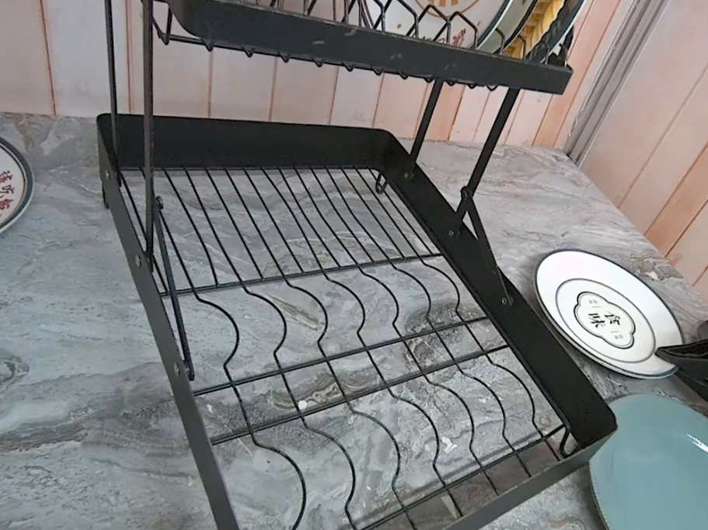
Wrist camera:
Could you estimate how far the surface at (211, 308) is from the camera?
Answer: about 47 centimeters
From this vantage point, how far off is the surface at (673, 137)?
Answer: about 78 centimeters
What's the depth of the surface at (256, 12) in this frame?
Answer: about 27 centimeters
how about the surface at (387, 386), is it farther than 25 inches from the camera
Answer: no
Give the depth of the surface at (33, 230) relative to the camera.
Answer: about 49 centimeters
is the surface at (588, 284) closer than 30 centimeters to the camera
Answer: no
